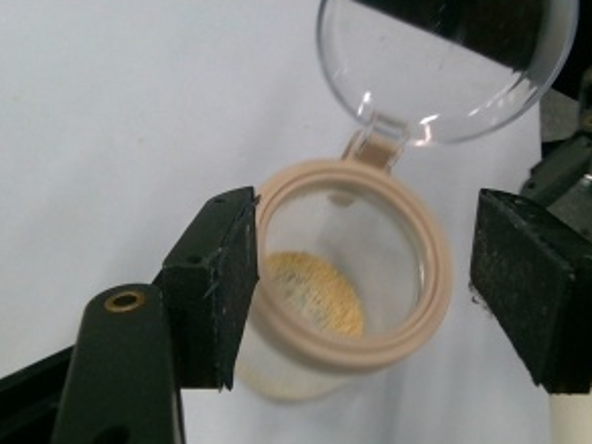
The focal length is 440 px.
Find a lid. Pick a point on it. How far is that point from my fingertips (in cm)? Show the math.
Where the fingertips would meet: pixel (361, 223), depth ~ 11.2 cm
Lid: pixel (442, 43), depth ~ 15.1 cm
Ahead = object depth - fingertip depth = 15.1 - 11.2 = 3.9 cm
Right of the fingertips ~ 3.2 cm
Down from the fingertips ~ -6.1 cm
Distance = sqrt(ahead**2 + right**2 + down**2) = sqrt(3.9**2 + 3.2**2 + (-6.1)**2) = 7.9 cm
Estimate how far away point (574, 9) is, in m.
0.13
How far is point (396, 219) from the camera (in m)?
0.18
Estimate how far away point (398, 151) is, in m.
0.18
